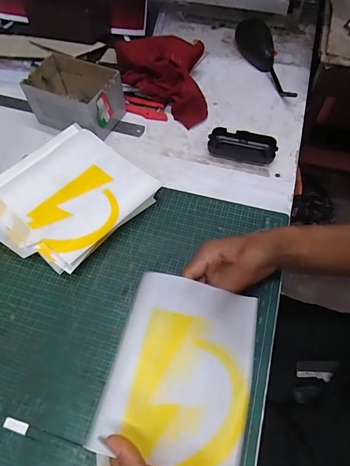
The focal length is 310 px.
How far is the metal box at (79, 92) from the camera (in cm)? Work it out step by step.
Edges: (20, 82), (125, 113)
Actual size: about 19.7 cm
Apparent size = sqrt((125 - 20)^2 + (113 - 82)^2) = 109 px
Depth = focal length * actual size / apparent size = 310 * 19.7 / 109 = 56.0 cm
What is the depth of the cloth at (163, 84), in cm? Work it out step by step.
Edges: (114, 48), (204, 48)
Actual size: about 17.4 cm
Apparent size = 204 - 114 = 90 px
Depth = focal length * actual size / apparent size = 310 * 17.4 / 90 = 59.9 cm
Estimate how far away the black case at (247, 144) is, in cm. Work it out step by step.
Edges: (208, 136), (277, 150)
Actual size: about 12.0 cm
Apparent size = sqrt((277 - 208)^2 + (150 - 136)^2) = 70 px
Depth = focal length * actual size / apparent size = 310 * 12.0 / 70 = 53.1 cm
